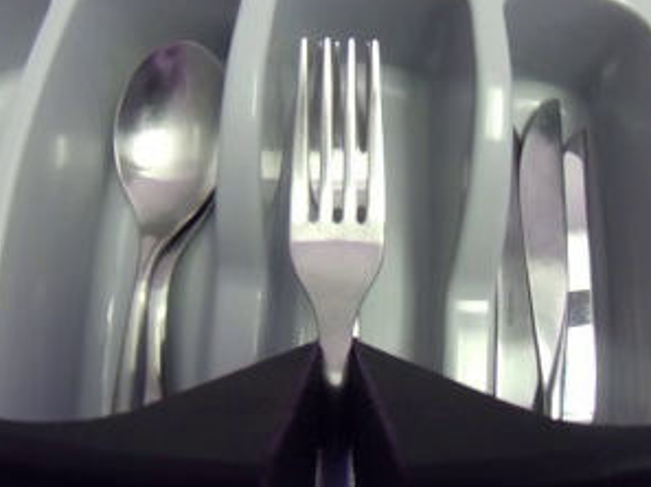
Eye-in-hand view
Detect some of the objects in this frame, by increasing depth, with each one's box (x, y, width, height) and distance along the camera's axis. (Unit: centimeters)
silver spoon: [142, 195, 73, 209]; 14.5 cm
silver knife: [491, 132, 48, 276]; 14.8 cm
silver knife: [559, 132, 37, 291]; 14.9 cm
silver spoon: [114, 42, 110, 370]; 15.2 cm
silver knife: [517, 99, 51, 316]; 16.7 cm

